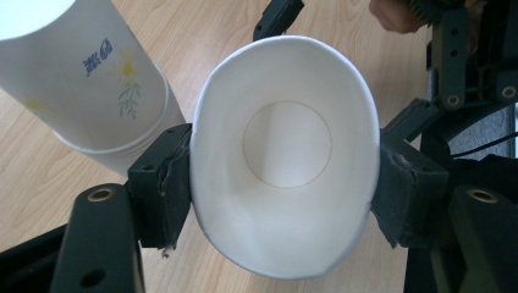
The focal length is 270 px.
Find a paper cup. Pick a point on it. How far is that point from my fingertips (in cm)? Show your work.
Where the fingertips would meet: pixel (282, 151), depth: about 11.2 cm
Paper cup: pixel (285, 142), depth: about 13.0 cm
Forward = object depth - fingertip depth = 13.0 - 11.2 = 1.8 cm
Right of the fingertips: about 0.3 cm
Down from the fingertips: about -0.4 cm
Straight-line distance = sqrt(forward^2 + right^2 + down^2) = sqrt(1.8^2 + 0.3^2 + (-0.4)^2) = 1.9 cm
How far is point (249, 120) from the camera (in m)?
0.13
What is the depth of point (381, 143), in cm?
8.9
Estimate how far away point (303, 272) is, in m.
0.08
